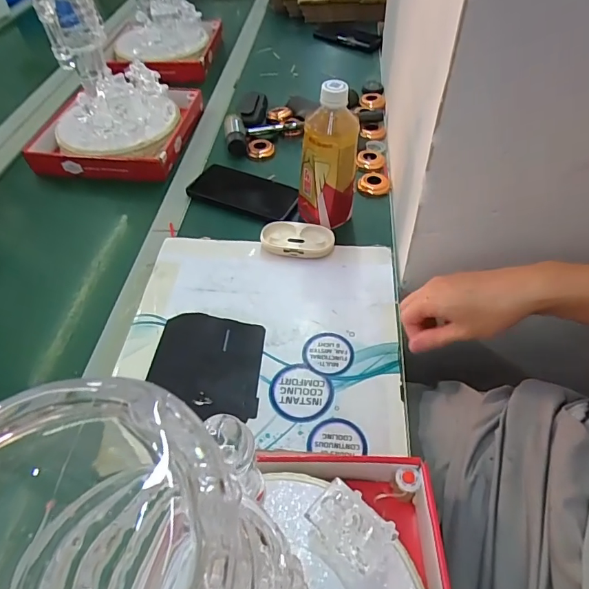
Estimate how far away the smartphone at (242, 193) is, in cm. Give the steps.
Edge pixels: (195, 178), (295, 210)
Real span across the line of sight ≈ 15.6 cm
Apparent span = √((295 − 195)² + (210 − 178)²) = 105 px
Focal length ≈ 440 px
Depth = focal length × real span ÷ apparent span = 440 × 15.6 ÷ 105 = 65.4 cm
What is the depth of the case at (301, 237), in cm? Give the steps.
Edge pixels: (260, 235), (334, 244)
Real span across the line of sight ≈ 10.0 cm
Apparent span = √((334 − 260)² + (244 − 235)²) = 75 px
Depth = focal length × real span ÷ apparent span = 440 × 10.0 ÷ 75 = 58.7 cm
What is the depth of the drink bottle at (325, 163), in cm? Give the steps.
Edge pixels: (337, 79), (323, 226)
Real span across the line of sight ≈ 18.8 cm
Apparent span = √((337 − 323)² + (226 − 79)²) = 148 px
Depth = focal length × real span ÷ apparent span = 440 × 18.8 ÷ 148 = 55.9 cm
